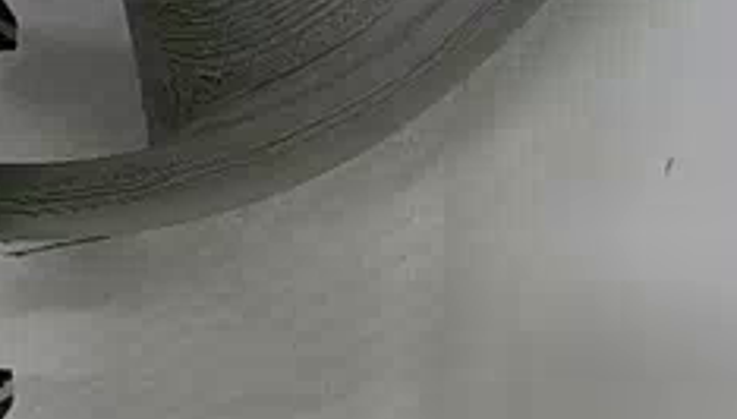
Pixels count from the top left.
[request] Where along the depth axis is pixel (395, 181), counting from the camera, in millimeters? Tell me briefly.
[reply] The z-distance from the camera to pixel (395, 181) is 188 mm.
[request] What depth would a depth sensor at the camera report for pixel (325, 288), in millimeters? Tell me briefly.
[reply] In this image, the depth of pixel (325, 288) is roughly 184 mm.
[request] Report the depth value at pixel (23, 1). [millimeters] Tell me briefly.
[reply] Pixel (23, 1) is at a depth of 171 mm.
